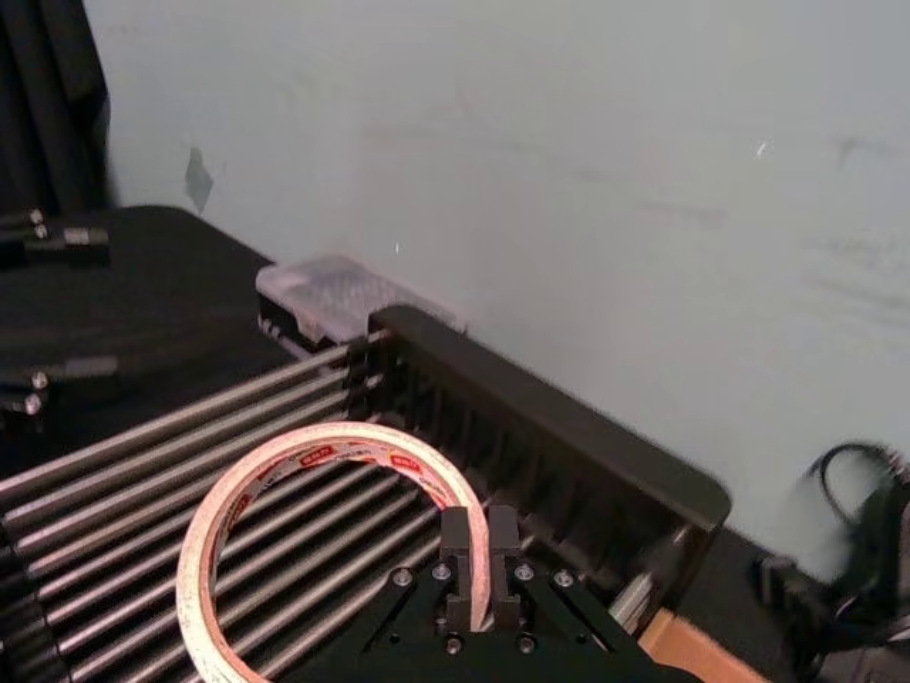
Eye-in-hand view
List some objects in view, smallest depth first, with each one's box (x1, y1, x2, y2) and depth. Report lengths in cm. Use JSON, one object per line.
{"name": "brown cardboard box", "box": [638, 610, 766, 683], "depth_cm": 23.8}
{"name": "black roller rack", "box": [0, 306, 731, 683], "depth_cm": 25.0}
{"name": "clear plastic box", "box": [256, 256, 465, 356], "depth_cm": 41.9}
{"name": "black curtain", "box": [0, 0, 108, 215], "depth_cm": 74.1}

